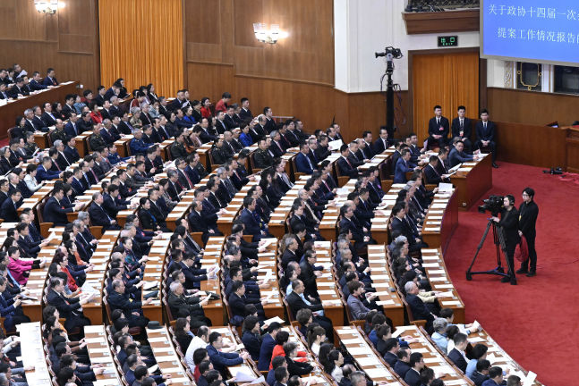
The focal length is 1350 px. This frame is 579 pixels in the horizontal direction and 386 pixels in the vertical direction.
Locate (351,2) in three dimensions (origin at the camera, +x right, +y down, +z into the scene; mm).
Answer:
(1179, -3650, 25797)

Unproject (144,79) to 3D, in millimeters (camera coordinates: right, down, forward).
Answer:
(-3264, -2549, 30276)

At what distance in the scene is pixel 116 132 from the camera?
83.6 ft

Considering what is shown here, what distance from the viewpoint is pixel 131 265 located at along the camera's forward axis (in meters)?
18.0

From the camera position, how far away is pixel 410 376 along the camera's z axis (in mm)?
13861

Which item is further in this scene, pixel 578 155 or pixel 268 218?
pixel 578 155

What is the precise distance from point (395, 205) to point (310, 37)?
829 centimetres

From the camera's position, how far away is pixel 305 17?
2694 cm

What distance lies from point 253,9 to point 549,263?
33.4ft

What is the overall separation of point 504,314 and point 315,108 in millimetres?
10049

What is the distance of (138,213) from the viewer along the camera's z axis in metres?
20.0

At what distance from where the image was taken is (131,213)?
66.2 ft

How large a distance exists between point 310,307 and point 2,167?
8272 mm

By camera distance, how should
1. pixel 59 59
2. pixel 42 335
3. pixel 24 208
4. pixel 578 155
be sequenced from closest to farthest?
pixel 42 335 → pixel 24 208 → pixel 578 155 → pixel 59 59

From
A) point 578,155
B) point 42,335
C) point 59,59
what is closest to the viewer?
point 42,335

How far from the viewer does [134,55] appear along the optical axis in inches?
1191

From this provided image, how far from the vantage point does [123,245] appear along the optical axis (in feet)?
59.4

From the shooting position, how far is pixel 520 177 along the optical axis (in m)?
25.2

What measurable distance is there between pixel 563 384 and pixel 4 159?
1116 cm

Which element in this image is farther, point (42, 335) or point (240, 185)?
point (240, 185)

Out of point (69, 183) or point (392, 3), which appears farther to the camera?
point (392, 3)

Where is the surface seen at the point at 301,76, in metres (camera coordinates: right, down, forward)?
(0.23, -2.36, 27.26)

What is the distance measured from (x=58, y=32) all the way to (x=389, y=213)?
43.3ft
